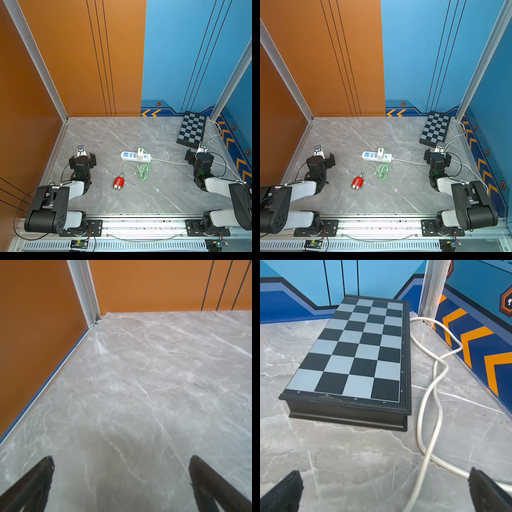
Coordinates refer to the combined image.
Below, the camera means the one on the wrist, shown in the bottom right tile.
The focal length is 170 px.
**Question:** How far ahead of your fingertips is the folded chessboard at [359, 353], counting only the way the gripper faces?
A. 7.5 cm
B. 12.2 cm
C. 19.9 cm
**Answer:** C. 19.9 cm

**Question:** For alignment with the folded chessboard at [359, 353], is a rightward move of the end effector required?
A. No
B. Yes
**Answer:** A. No

